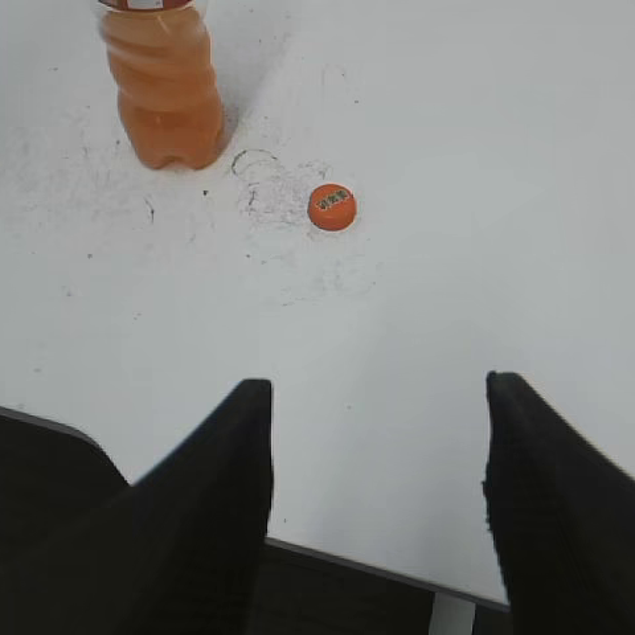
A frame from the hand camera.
**Where does the orange cap at pixel column 331, row 201 sit laterally compared with the fingertips? Round it.**
Left 0.03 metres.

**For alignment with the bottle at pixel column 158, row 39, how should the TCP move sideways and vertically in the tool frame? Round it.**
Left 0.11 metres, up 0.05 metres.

**How far ahead of your fingertips is the orange cap at pixel column 331, row 201, counting only the way the gripper faces? Round it.**
Around 0.28 metres.

**how far do the fingers have to go forward to get to the bottle at pixel column 158, row 39
Round it.**
Around 0.27 metres.

